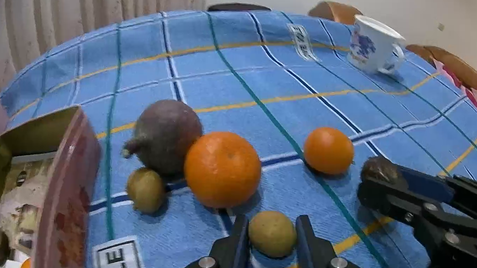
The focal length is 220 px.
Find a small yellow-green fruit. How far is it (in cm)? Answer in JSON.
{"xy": [272, 236], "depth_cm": 10.6}
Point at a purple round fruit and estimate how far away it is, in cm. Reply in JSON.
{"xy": [169, 135], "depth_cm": 11.8}
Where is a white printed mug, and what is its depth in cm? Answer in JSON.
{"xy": [373, 47], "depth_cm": 31.4}
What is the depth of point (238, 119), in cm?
19.4
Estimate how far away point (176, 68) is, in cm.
25.1
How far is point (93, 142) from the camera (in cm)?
13.1
